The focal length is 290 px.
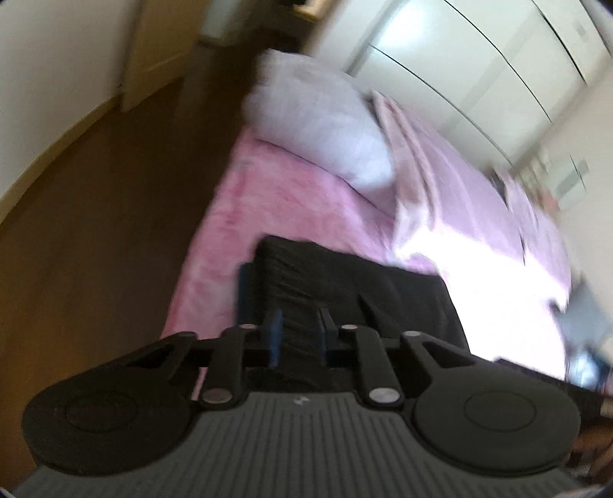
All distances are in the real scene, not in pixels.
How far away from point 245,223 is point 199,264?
0.342 feet

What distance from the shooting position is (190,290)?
1.051ft

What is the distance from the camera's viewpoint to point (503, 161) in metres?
2.124

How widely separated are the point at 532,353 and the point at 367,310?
94.4cm

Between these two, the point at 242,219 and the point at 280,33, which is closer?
the point at 242,219

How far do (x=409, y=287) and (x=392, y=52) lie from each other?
189.8 cm

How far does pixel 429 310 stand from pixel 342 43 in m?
1.872

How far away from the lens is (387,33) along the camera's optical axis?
1460 millimetres

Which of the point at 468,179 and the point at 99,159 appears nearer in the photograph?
the point at 468,179

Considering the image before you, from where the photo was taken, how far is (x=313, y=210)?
0.525 meters

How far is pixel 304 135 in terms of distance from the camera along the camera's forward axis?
538mm

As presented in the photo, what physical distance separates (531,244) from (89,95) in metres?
1.964

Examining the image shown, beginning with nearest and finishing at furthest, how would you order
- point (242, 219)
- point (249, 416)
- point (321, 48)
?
point (249, 416) < point (242, 219) < point (321, 48)

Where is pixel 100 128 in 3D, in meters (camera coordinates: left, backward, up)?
(0.986, -1.081, 0.575)

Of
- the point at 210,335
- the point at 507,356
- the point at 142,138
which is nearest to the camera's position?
the point at 210,335

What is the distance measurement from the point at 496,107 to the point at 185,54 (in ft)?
7.884

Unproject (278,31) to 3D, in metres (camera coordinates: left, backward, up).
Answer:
(0.301, -3.167, 2.950)

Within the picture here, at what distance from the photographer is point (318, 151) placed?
1.859 ft

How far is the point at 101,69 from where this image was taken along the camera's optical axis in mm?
896

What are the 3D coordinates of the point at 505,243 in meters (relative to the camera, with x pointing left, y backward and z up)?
(-0.627, -0.719, 0.003)

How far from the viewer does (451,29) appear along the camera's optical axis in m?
1.348

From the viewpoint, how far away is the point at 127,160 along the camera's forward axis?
1060mm

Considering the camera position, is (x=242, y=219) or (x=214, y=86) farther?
(x=214, y=86)
